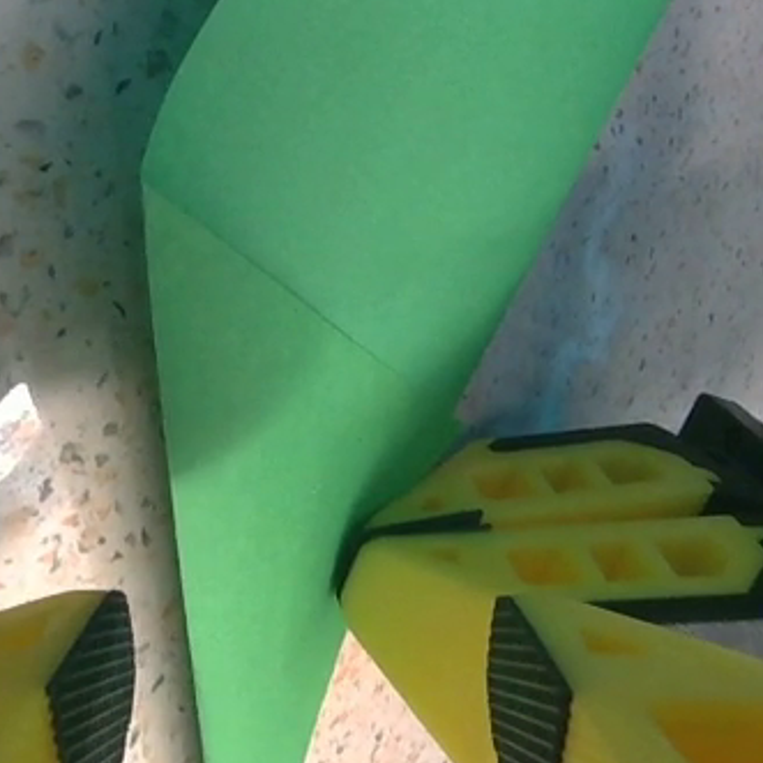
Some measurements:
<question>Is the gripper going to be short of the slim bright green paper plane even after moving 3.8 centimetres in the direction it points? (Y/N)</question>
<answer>Y</answer>
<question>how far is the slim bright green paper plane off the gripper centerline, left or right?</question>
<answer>right: 1 centimetre</answer>
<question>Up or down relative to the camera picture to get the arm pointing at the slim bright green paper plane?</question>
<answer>up</answer>
